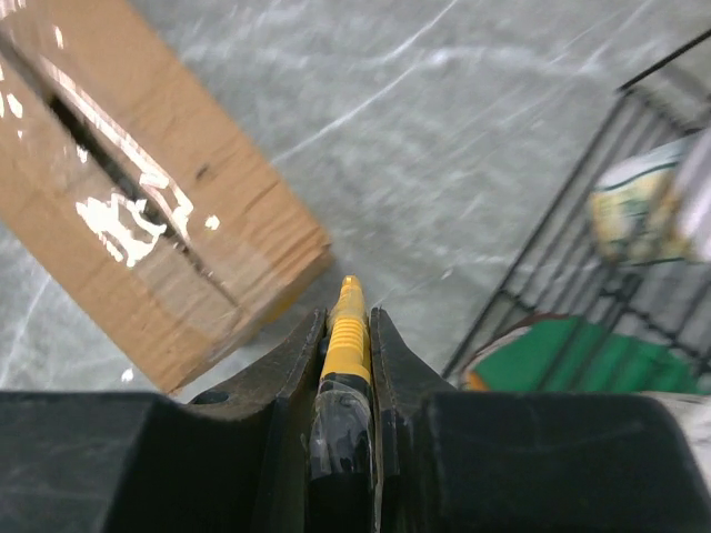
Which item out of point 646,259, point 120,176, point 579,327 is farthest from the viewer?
point 646,259

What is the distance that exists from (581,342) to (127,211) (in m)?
0.262

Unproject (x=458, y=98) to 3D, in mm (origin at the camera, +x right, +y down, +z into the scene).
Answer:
(81, -142, 373)

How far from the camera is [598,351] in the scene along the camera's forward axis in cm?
24.8

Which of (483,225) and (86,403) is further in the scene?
(483,225)

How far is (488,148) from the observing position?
14.68 inches

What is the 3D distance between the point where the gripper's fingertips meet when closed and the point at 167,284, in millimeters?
105

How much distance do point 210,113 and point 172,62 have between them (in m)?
0.032

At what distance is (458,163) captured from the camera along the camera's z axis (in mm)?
369

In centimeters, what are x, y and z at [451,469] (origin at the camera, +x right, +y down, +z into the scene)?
(0.6, 1.4, 3.0)

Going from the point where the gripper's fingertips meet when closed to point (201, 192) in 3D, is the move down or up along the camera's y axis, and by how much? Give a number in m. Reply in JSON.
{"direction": "up", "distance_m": 0.053}

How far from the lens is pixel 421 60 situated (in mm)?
372

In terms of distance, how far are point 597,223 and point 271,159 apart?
0.881 ft

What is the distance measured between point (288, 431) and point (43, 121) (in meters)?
0.218

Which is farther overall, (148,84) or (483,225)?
(483,225)

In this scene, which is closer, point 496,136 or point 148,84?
point 148,84

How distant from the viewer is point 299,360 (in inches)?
3.80

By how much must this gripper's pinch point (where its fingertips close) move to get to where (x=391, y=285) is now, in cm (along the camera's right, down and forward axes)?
(2.8, -0.1, 20.9)

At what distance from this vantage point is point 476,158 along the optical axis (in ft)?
1.218

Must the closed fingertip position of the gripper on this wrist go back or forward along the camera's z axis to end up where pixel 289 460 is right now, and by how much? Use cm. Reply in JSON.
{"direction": "back", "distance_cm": 7.9}

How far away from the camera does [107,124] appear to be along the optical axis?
20.8cm

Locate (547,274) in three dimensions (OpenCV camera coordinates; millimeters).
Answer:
(155, 9, 368)

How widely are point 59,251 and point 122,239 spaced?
0.099ft

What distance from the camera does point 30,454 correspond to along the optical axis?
3.1 centimetres

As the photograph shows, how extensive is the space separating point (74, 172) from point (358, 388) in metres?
0.191

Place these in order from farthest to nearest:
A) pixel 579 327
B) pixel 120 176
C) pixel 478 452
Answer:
pixel 579 327 → pixel 120 176 → pixel 478 452

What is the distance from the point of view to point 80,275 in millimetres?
205
